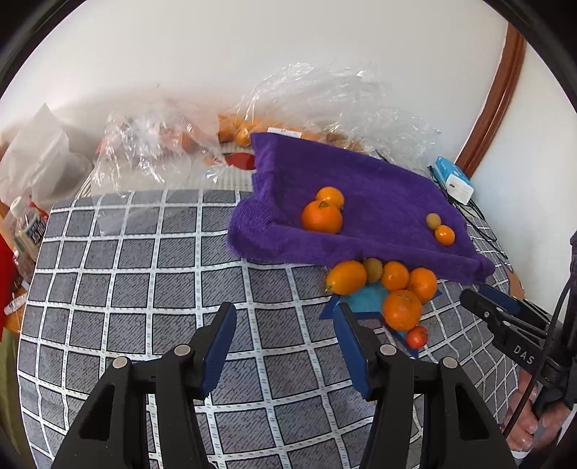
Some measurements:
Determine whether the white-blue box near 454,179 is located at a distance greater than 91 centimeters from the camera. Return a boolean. false
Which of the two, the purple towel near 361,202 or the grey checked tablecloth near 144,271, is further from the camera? the purple towel
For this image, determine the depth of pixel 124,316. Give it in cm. 14.1 centimeters
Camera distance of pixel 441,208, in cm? 32.7 centimeters
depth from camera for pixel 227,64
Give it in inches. 11.4 inches
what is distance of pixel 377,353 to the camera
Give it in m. 0.072 meters
